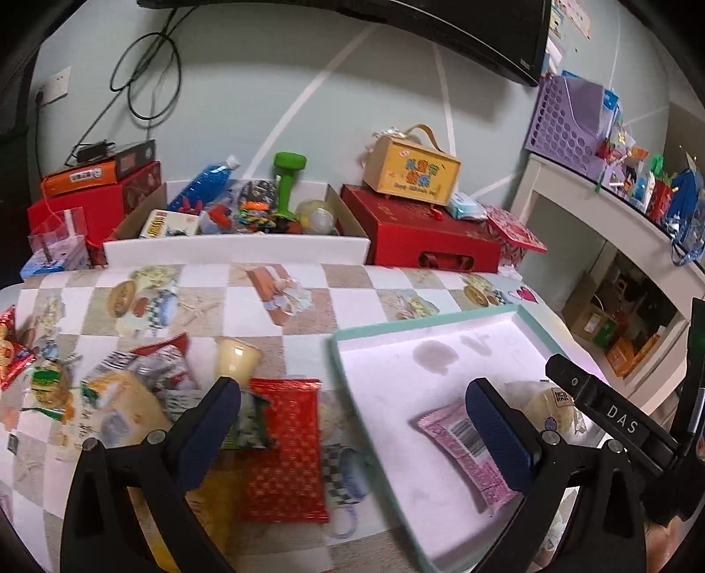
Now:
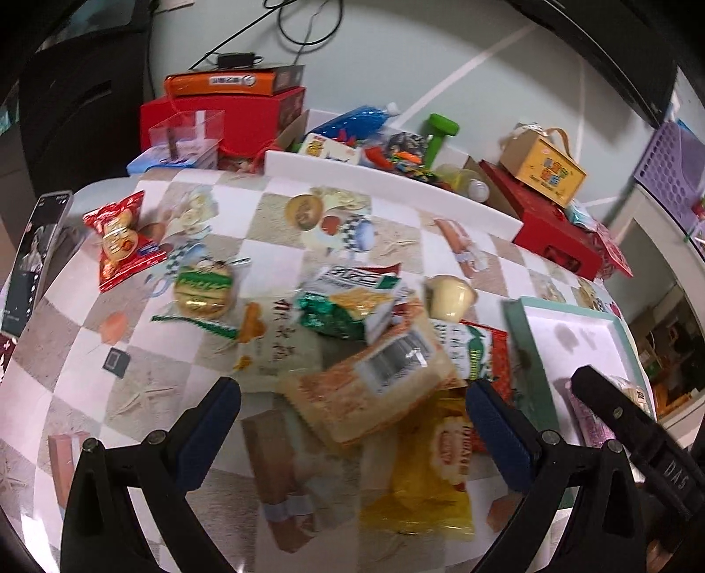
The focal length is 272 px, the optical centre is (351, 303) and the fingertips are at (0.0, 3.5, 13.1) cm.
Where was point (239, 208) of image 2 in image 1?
[77, 306]
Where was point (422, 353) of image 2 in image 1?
[119, 429]
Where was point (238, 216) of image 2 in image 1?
[76, 314]
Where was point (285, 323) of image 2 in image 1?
[87, 406]
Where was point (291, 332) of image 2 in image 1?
[90, 414]
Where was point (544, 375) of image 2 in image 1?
[362, 421]
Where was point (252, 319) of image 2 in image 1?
[67, 405]
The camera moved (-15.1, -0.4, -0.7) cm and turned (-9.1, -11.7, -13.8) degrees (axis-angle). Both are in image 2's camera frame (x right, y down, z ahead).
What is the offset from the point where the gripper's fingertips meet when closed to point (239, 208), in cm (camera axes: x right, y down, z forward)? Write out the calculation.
Match in image 1: (77, 306)
Lens distortion: too large to triangulate
Estimated depth ≈ 25.9 cm
Right of the camera ≈ -11.9 cm
Down from the camera ≈ -10.1 cm
Offset = (right, down, depth) - fingertips = (-11.9, -10.1, 25.9) - (0.0, 3.5, 13.1) = (-11.9, -13.6, 12.8) cm
Between the fingers? no
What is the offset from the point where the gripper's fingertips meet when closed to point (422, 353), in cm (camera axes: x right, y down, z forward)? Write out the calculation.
Match in image 1: (119, 429)
Lens distortion: too large to triangulate
Estimated depth ≈ 13.6 cm
Right of the camera ≈ 3.7 cm
Down from the camera ≈ 2.6 cm
Offset = (right, down, depth) - fingertips = (3.7, 2.6, 13.6) - (0.0, 3.5, 13.1) = (3.7, -0.9, 0.5) cm
Between the fingers? maybe
